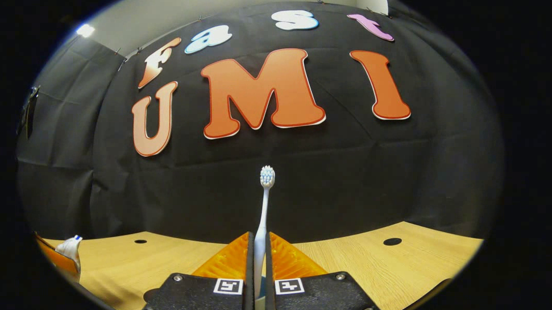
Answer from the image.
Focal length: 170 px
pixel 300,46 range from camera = 46.1 centimeters.
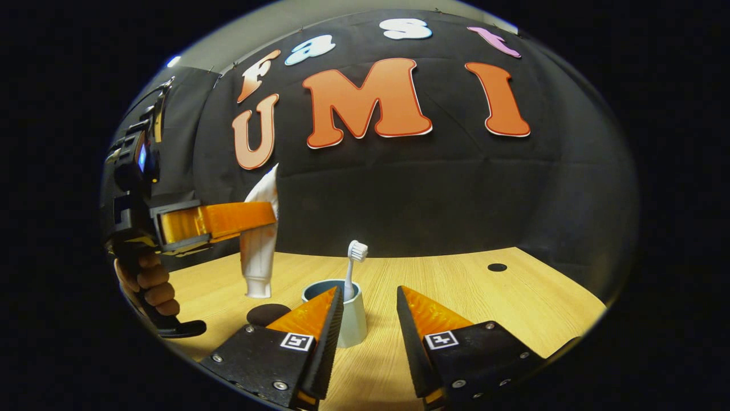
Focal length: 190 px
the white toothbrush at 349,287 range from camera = 20.8 centimeters.
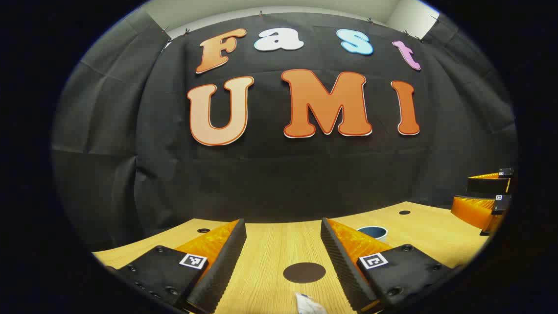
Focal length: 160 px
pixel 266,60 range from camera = 57.1 centimeters.
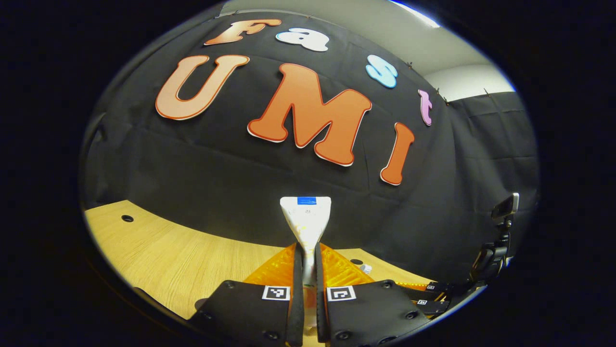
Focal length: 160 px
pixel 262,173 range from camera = 45.1 centimeters.
